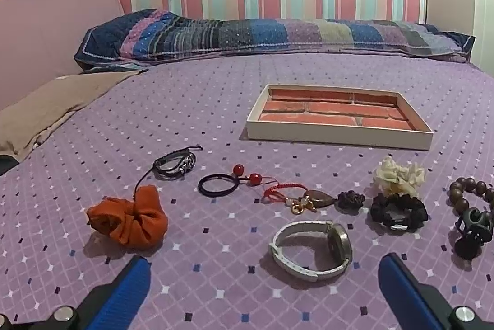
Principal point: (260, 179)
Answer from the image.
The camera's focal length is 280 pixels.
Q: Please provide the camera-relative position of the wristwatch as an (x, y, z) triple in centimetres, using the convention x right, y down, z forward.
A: (7.1, 6.2, 24.6)
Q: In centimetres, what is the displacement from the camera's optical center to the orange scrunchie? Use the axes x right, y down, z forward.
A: (-12.9, 5.3, 26.6)
